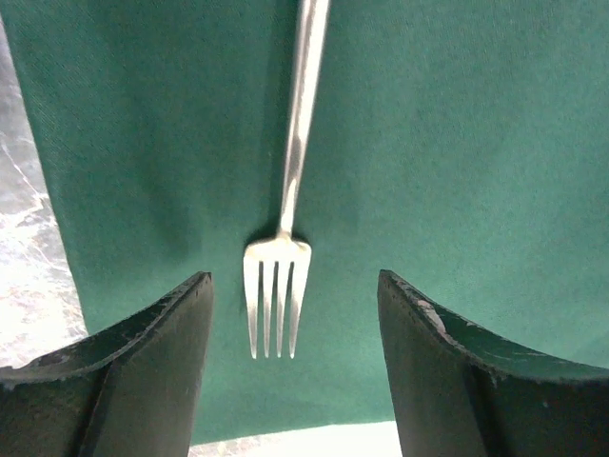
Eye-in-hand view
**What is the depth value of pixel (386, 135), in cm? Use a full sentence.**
In camera coordinates, pixel (386, 135) has a depth of 13.8 centimeters.

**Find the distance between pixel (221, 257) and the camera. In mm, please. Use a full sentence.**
The estimated depth of pixel (221, 257) from the camera is 159 millimeters.

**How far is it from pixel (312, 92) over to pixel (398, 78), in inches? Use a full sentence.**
Between pixel (312, 92) and pixel (398, 78), the distance is 1.1 inches.

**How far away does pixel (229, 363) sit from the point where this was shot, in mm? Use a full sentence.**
Pixel (229, 363) is at a depth of 203 millimeters.

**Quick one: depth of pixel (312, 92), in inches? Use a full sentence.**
Pixel (312, 92) has a depth from the camera of 4.8 inches.

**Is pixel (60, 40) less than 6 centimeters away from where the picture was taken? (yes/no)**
no

